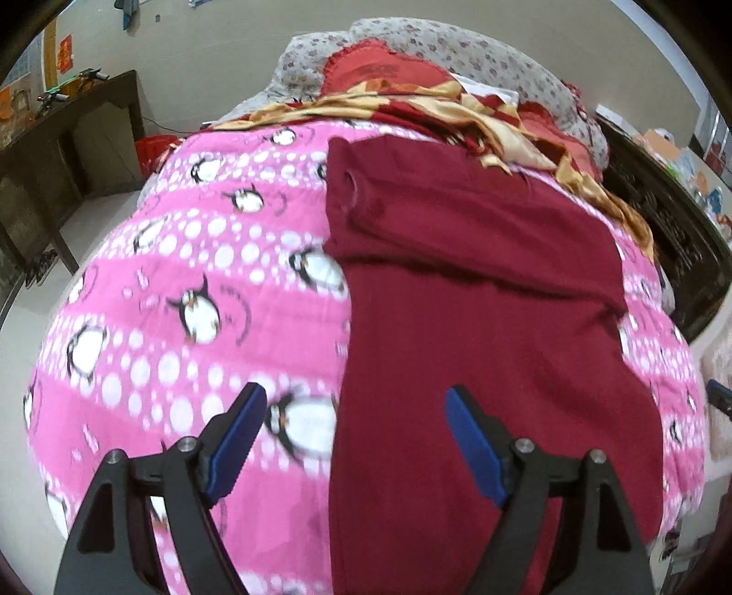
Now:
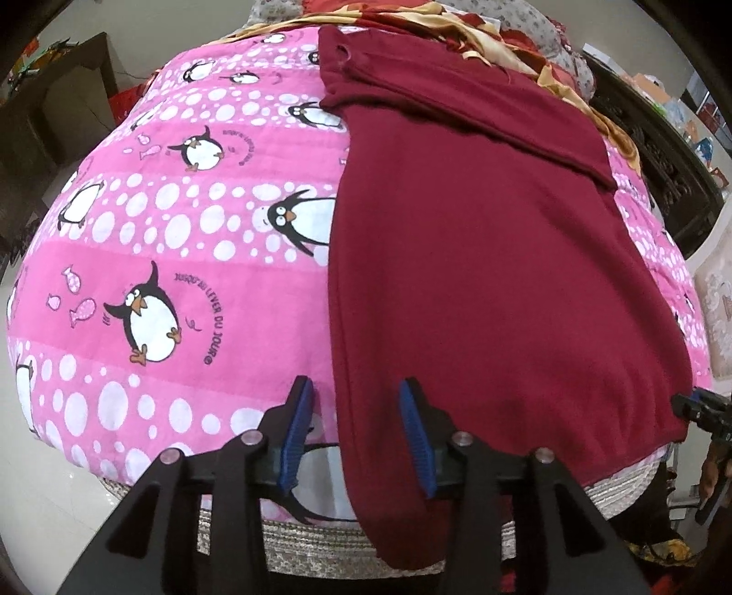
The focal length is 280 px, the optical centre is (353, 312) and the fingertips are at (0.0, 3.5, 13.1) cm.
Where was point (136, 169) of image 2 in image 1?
[137, 324]
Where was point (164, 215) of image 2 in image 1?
[167, 393]
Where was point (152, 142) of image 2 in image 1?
[151, 287]
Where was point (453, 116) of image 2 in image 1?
[461, 268]
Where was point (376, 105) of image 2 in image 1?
[380, 263]
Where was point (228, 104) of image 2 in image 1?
[227, 244]
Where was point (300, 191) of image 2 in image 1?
[294, 386]
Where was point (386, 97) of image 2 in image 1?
[390, 255]
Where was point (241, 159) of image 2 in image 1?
[238, 334]
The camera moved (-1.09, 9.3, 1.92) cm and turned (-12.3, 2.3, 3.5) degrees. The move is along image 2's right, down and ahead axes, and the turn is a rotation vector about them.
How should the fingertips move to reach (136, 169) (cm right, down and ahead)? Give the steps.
In image 1: (137, 324)
Lens distortion: too large to triangulate
Depth ≈ 14.5 cm
Right of the camera ≈ -16.6 cm
Down from the camera ≈ -11.0 cm
From the fingertips = (right, down, depth) − fingertips = (-16.6, -11.0, 14.5) − (0.0, 3.5, 13.1) = (-16.6, -14.5, 1.4) cm
Between the fingers? no
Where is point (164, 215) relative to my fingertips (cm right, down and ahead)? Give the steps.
In image 1: (167, 393)
Lens distortion: too large to triangulate
Depth ≈ 14.3 cm
Right of the camera ≈ -12.3 cm
Down from the camera ≈ -6.3 cm
From the fingertips = (right, down, depth) − fingertips = (-12.3, -6.3, 14.3) − (0.0, 3.5, 13.1) = (-12.3, -9.8, 1.2) cm
Between the fingers? no
